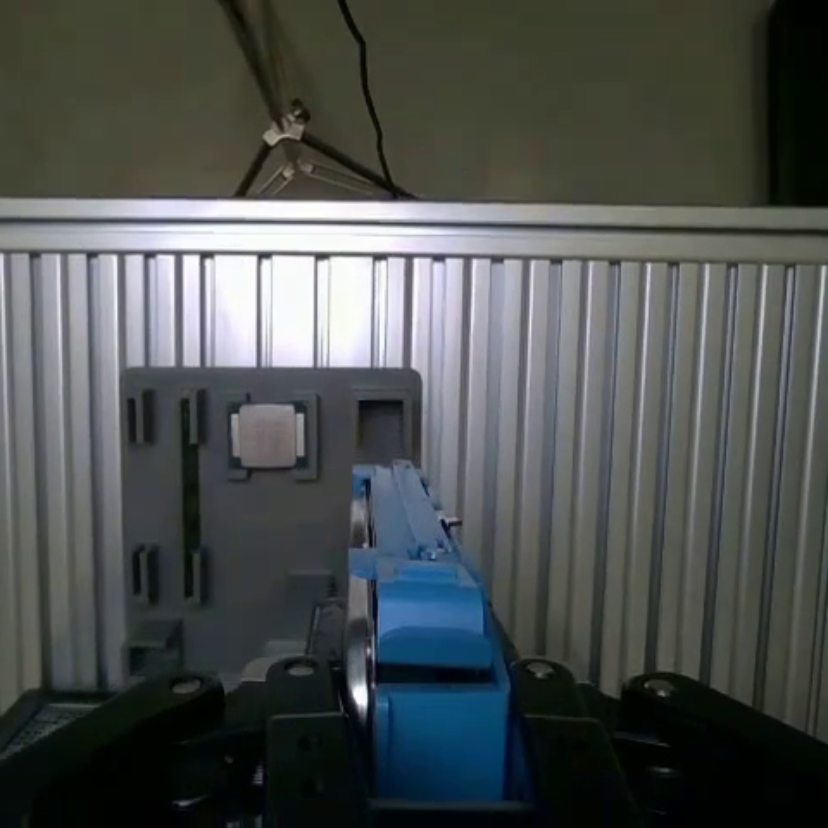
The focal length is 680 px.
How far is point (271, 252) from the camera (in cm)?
46.1
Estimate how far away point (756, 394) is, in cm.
46.8
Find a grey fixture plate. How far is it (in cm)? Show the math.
Pixel: (171, 518)
Edges: (270, 646), (271, 367)
Size in the image = √((271 − 270)² + (646 − 367)²) = 279 px
Real size ≈ 19.6 cm
Distance from the camera = focal length × real size ÷ size in the image = 680 × 19.6 ÷ 279 = 47.8 cm
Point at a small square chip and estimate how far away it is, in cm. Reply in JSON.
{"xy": [269, 435], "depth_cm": 45.0}
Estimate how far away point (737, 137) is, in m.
1.169
